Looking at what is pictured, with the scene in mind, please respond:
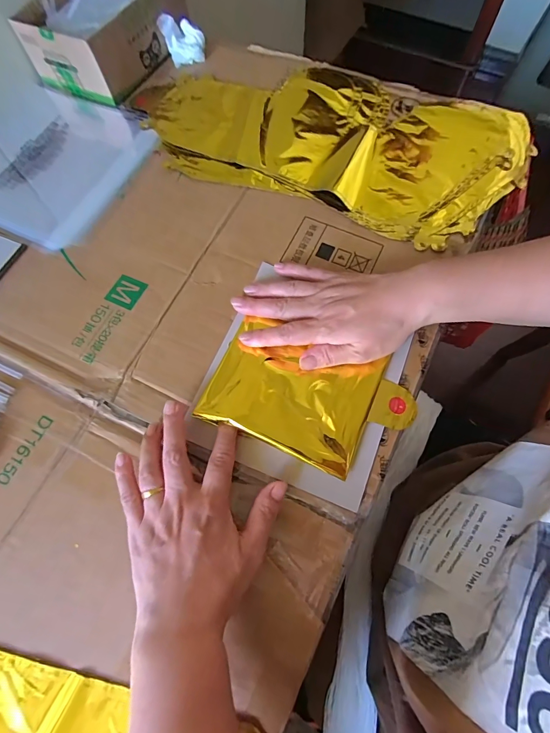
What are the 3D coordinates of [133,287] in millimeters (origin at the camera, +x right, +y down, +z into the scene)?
(-145, -80, 374)

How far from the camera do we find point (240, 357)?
0.342m

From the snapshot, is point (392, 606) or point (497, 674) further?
point (392, 606)

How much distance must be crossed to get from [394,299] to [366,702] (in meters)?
0.391

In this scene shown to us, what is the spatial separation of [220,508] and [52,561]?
143 mm

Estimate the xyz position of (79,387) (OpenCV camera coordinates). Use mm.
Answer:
(-181, 20, 336)

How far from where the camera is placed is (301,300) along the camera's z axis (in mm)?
339

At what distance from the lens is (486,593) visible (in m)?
0.262

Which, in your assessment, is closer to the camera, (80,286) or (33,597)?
(33,597)

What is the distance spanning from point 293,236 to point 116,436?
0.266m

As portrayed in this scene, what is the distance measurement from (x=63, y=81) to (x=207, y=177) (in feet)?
0.851

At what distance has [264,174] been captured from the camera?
0.425 metres

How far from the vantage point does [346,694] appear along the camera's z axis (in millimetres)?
364

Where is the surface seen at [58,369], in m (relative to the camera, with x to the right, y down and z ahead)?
(-0.204, 0.003, 0.345)

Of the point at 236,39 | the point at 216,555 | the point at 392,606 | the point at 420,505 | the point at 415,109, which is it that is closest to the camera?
the point at 216,555

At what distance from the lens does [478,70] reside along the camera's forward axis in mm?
1843

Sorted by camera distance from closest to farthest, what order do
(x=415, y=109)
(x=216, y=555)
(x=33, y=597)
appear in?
(x=216, y=555), (x=33, y=597), (x=415, y=109)

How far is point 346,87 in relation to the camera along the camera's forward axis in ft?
1.580

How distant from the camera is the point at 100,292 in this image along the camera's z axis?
14.80 inches

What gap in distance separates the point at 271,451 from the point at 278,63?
52.6 centimetres

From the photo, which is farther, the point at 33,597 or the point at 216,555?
the point at 33,597

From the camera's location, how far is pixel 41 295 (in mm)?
377

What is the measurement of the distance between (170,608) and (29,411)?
0.221 meters
